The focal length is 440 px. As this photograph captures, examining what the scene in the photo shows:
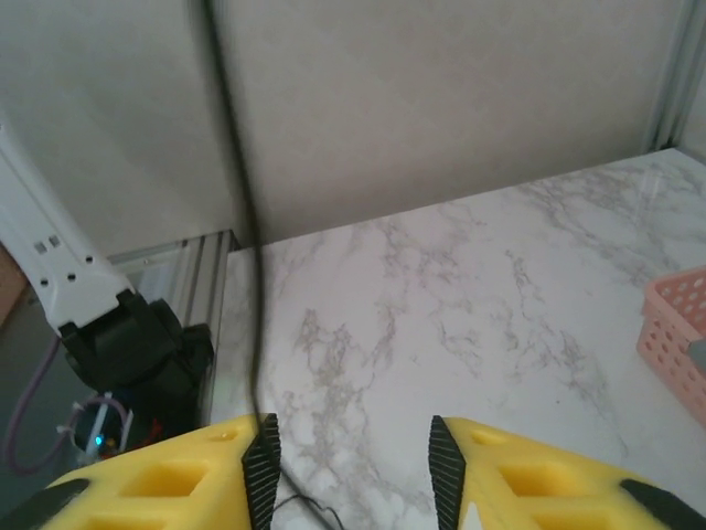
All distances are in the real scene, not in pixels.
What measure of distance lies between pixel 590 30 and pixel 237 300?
61.3cm

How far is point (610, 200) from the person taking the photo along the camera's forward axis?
0.594m

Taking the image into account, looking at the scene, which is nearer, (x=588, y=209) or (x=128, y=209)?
(x=588, y=209)

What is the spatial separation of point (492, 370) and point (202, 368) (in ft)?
0.969

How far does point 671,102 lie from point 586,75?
0.151 m

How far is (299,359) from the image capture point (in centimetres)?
47.8

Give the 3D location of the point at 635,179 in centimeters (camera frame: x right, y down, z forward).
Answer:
(40.6, -12.8, 62.0)

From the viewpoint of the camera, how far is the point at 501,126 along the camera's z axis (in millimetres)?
670

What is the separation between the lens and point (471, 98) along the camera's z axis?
63.5cm

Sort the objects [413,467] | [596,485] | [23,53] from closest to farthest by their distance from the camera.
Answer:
[596,485] → [413,467] → [23,53]

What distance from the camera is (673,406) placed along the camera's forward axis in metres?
0.365

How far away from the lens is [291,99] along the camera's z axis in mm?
592

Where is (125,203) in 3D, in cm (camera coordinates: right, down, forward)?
(-34.0, -9.7, 64.7)

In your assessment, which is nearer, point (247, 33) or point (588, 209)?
point (247, 33)

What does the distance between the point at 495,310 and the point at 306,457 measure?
0.826 ft

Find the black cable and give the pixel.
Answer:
(237, 166)

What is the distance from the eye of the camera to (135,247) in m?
0.697

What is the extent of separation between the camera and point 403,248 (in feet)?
1.948
